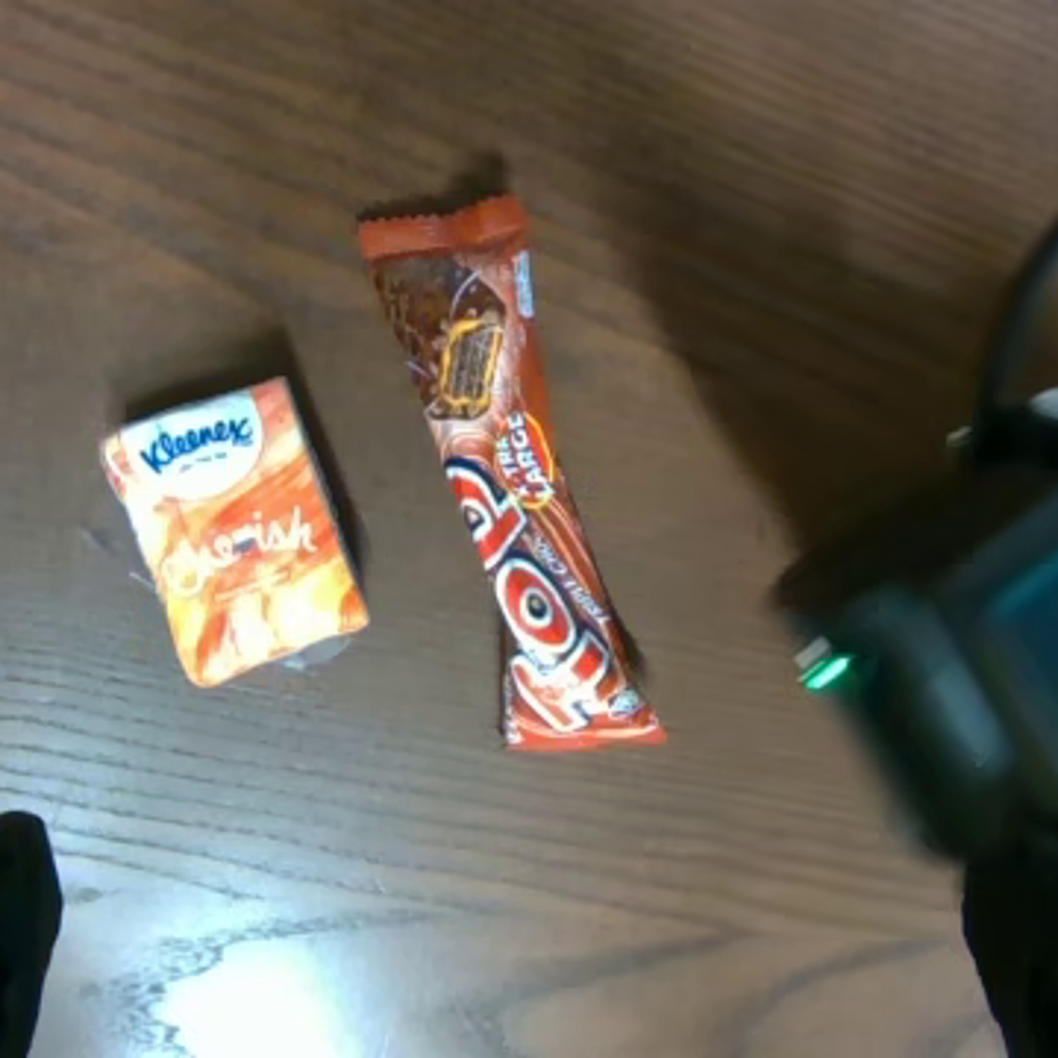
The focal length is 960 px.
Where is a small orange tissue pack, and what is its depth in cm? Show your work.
Pixel: (213, 468)
Edge pixels: (188, 405), (285, 657)
Size in pixels = √((285 − 188)² + (657 − 405)²) = 270 px
Physical size ≈ 7.3 cm
Distance from the camera = focal length × physical size ÷ size in pixels = 960 × 7.3 ÷ 270 = 26.0 cm
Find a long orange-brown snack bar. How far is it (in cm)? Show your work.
Pixel: (448, 260)
Edge pixels: (439, 215), (581, 749)
Size in pixels = √((581 − 439)² + (749 − 215)²) = 553 px
Physical size ≈ 16.7 cm
Distance from the camera = focal length × physical size ÷ size in pixels = 960 × 16.7 ÷ 553 = 29.0 cm
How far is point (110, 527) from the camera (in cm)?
28.1
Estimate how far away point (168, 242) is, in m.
0.279
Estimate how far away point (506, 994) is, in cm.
32.5
